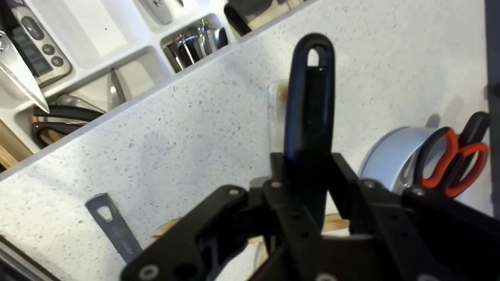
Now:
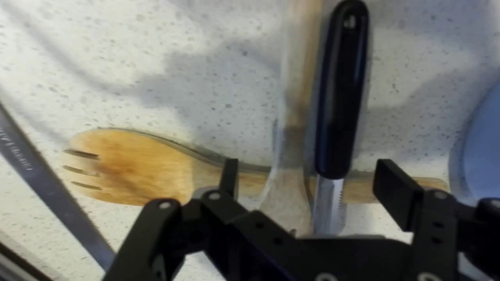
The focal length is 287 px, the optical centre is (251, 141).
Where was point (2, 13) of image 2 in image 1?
[132, 171]
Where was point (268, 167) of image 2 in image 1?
hidden
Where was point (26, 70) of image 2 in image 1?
[138, 196]
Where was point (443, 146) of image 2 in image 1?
hidden
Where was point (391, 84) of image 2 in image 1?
hidden
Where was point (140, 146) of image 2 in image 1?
hidden
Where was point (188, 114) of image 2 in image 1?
hidden
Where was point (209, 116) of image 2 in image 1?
hidden
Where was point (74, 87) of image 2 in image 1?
[162, 200]
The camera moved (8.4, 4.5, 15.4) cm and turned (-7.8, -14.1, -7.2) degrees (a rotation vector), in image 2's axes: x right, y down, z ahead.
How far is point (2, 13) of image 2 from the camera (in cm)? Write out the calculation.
Same point in image 1: (132, 171)
Lens distortion: small
Corrected for the turn = (132, 171) rotated by (7.8, 14.1, 7.2) degrees = (208, 121)
Disparity in x = 208 - 2 = 206 px
Pixels from centre = 208 - 251 = -43 px
Depth = (focal length * move right - pixels from centre * move ahead) / disparity = (287 * 8.4 - (-43) * 15.4) / 206 = (2410.8 - (-662.2)) / 206 = 3073 / 206 = 14.9 cm
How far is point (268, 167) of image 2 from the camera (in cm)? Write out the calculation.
Same point in image 1: hidden, so can't triangulate
Estimated depth ≈ 21.8 cm
